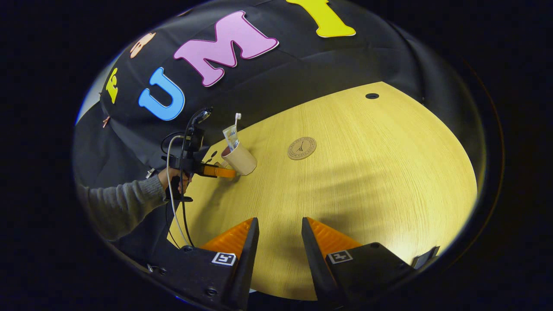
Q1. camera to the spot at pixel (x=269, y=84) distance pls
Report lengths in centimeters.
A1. 50.1 cm

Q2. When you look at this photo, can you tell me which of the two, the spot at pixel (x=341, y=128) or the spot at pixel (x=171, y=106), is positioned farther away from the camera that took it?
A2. the spot at pixel (x=171, y=106)

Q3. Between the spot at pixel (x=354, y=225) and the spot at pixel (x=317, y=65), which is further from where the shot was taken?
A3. the spot at pixel (x=317, y=65)

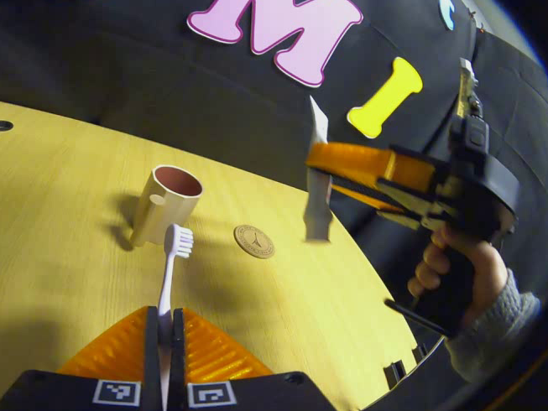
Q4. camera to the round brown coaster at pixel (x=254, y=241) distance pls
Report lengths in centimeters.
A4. 50.3 cm

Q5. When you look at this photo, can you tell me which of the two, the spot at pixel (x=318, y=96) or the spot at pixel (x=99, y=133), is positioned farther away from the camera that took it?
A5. the spot at pixel (x=318, y=96)

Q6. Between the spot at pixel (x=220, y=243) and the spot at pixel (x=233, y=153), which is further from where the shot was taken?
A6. the spot at pixel (x=233, y=153)

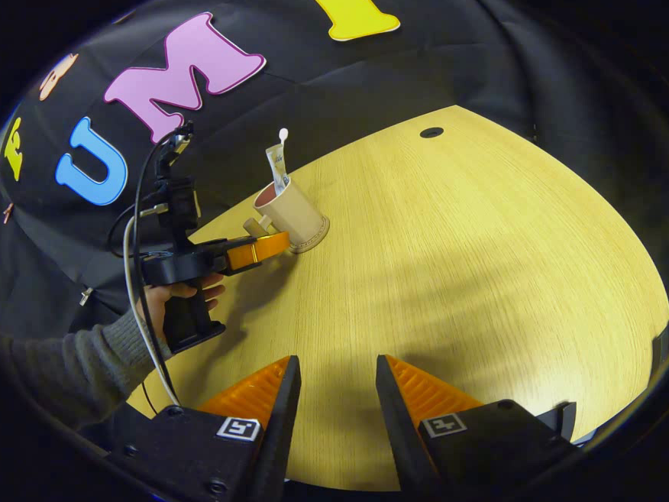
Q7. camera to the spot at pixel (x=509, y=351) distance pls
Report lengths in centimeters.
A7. 15.4 cm

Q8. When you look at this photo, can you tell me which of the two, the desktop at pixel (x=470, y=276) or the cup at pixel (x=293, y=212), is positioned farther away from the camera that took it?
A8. the cup

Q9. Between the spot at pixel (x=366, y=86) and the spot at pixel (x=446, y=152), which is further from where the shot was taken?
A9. the spot at pixel (x=366, y=86)

